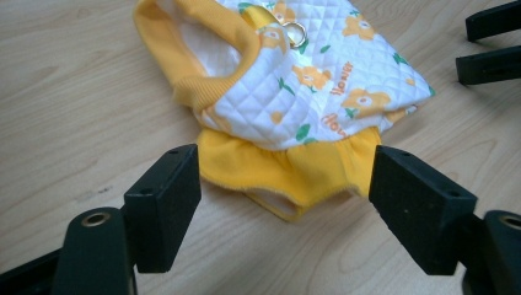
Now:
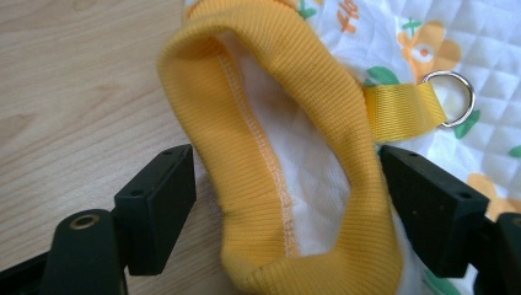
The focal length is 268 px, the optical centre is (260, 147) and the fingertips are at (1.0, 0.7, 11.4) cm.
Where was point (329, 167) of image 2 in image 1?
[228, 57]
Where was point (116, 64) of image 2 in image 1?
[105, 41]
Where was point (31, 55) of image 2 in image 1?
[53, 40]
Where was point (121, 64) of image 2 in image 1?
[108, 41]
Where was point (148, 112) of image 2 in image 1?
[126, 61]
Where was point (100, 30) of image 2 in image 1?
[94, 26]
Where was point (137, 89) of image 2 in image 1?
[119, 51]
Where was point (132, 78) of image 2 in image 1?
[115, 46]
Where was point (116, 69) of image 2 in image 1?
[105, 43]
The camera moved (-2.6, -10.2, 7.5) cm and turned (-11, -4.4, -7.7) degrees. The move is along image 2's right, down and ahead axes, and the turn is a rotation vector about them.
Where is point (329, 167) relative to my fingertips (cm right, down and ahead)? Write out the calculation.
Same point in image 1: (228, 57)
Lens distortion: small
Corrected for the turn = (228, 57) rotated by (11, 4.4, 7.7) degrees = (264, -7)
Disparity in y = -7 - 167 = -174 px
Pixels from centre = -7 - 147 = -154 px
Depth = (focal length × move down - pixels from centre × move ahead) / disparity = (268 × (-10.2) - (-154) × 7.5) / (-174) = (-2733.6 - (-1155)) / (-174) = -1578.6 / (-174) = 9.1 cm
Right of the camera = (x - centre x) × depth / focal length = (329 - 260) × 9.1 / 268 = 2.3 cm
Down from the camera = (y - centre y) × depth / focal length = (167 - 147) × 9.1 / 268 = 0.7 cm
From the fingertips = (right, down, depth) - fingertips = (2.3, 0.7, 9.1) - (1.0, 0.7, 11.4) = (1.3, 0.0, -2.3) cm
Is that point where the fingertips would close? yes
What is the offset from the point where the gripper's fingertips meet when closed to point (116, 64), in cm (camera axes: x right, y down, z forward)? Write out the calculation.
Same point in image 1: (105, 41)
Lens distortion: small
Corrected for the turn = (105, 41) rotated by (11, 4.4, 7.7) degrees = (136, -39)
Disparity in y = -39 - 64 = -103 px
Pixels from centre = -39 - 147 = -186 px
Depth = (focal length × move down - pixels from centre × move ahead) / disparity = (268 × (-10.2) - (-186) × 7.5) / (-103) = (-2733.6 - (-1395)) / (-103) = -1338.6 / (-103) = 13.0 cm
Right of the camera = (x - centre x) × depth / focal length = (116 - 260) × 13.0 / 268 = -7.0 cm
Down from the camera = (y - centre y) × depth / focal length = (64 - 147) × 13.0 / 268 = -4.0 cm
From the fingertips = (right, down, depth) - fingertips = (-7.0, -4.0, 13.0) - (1.0, 0.7, 11.4) = (-8.0, -4.7, 1.6) cm
Is that point where the fingertips would close? no
